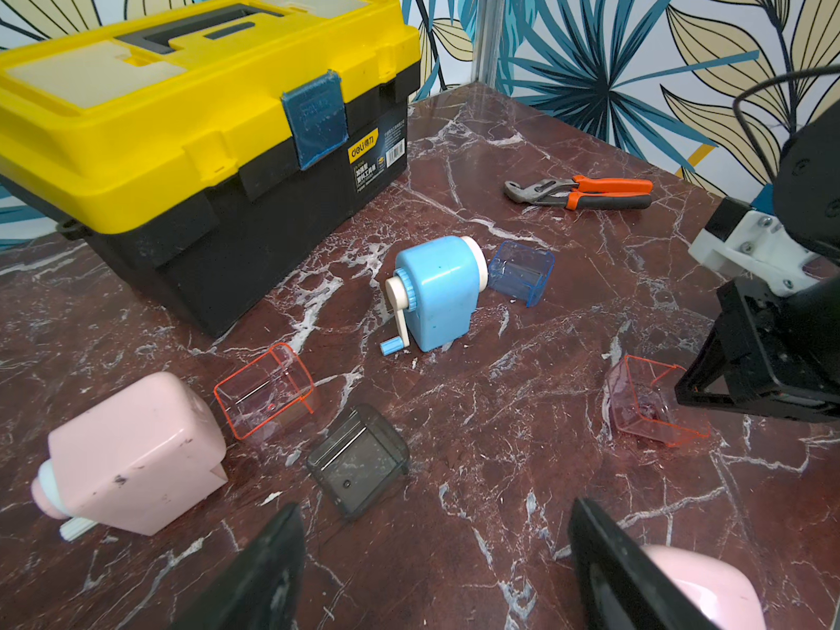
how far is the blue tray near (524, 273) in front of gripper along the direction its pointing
Roughly 30.4 cm ahead of the tips.
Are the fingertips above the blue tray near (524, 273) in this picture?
No.
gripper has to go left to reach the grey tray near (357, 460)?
yes
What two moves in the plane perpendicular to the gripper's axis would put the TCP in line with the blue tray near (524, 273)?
Shift 9.6 cm right and 5.2 cm down.
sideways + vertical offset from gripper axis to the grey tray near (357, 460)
Shift 6.1 cm left and 12.7 cm down.
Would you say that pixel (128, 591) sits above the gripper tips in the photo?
No.
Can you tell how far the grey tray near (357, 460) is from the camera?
26.8 cm or so.
